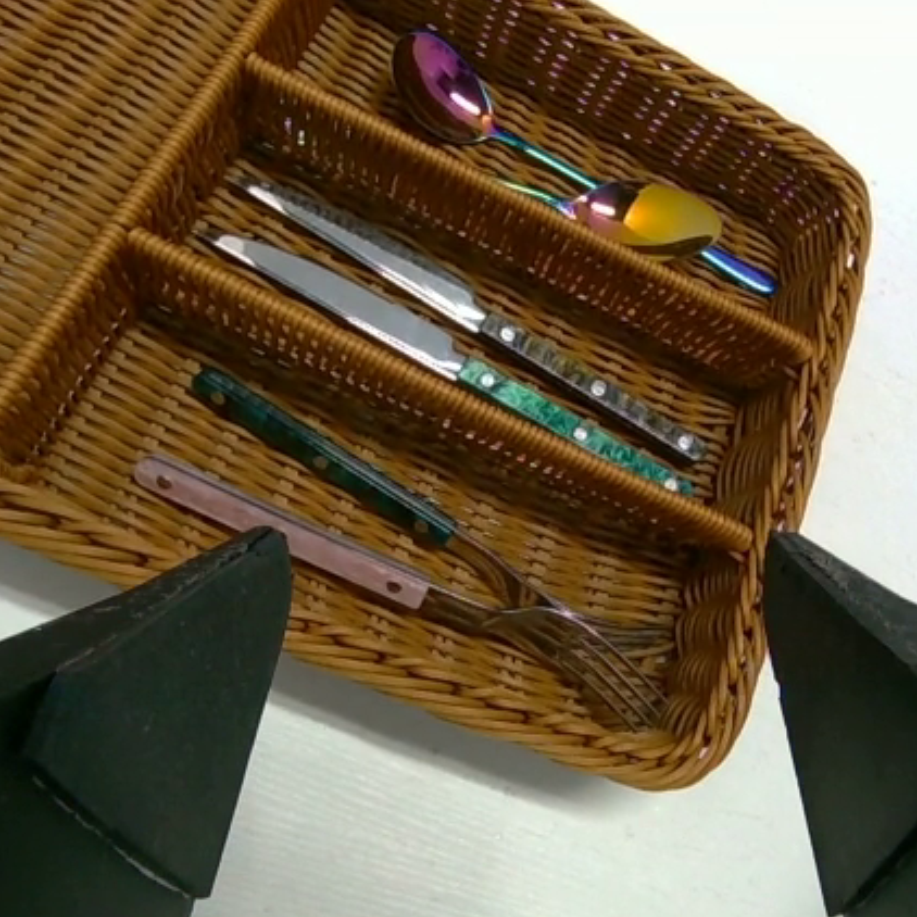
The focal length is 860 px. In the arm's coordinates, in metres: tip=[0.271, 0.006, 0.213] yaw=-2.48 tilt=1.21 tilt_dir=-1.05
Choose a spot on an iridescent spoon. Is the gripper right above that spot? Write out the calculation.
Iridescent spoon: at (446, 96)
Where the gripper would land: (364, 638)
Gap right in the image: about 0.015 m
Gap up in the image: about 0.231 m
Image right, in the arm's axes = (cos(yaw), sin(yaw)) = (cos(-2.48), sin(-2.48)) = (-0.789, -0.614)
Image up, in the arm's axes = (-sin(yaw), cos(yaw)) = (0.614, -0.789)
Move = gap right * image right + gap up * image up = 0.015 * (-0.789, -0.614) + 0.231 * (0.614, -0.789) = (0.130, -0.191) m
Goal = tip + move = (0.271, 0.006) + (0.130, -0.191) = (0.401, -0.185) m
Length of the move = sqrt(0.130^2 + (-0.191)^2) = 0.231 m
Lined up (within 0.02 m)? 0.231 >= 0.02, so no
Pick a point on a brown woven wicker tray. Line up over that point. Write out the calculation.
Brown woven wicker tray: at (79, 77)
Where the gripper would land: (364, 638)
Gap right in the image: about -0.131 m
Gap up in the image: about 0.219 m
Image right, in the arm's axes = (cos(yaw), sin(yaw)) = (cos(-2.48), sin(-2.48)) = (-0.789, -0.614)
Image up, in the arm's axes = (-sin(yaw), cos(yaw)) = (0.614, -0.789)
Move = gap right * image right + gap up * image up = -0.131 * (-0.789, -0.614) + 0.219 * (0.614, -0.789) = (0.238, -0.092) m
Goal = tip + move = (0.271, 0.006) + (0.238, -0.092) = (0.509, -0.086) m
Length of the move = sqrt(0.238^2 + (-0.092)^2) = 0.255 m
Lined up before moving (within 0.02 m)? 0.255 >= 0.02, so no
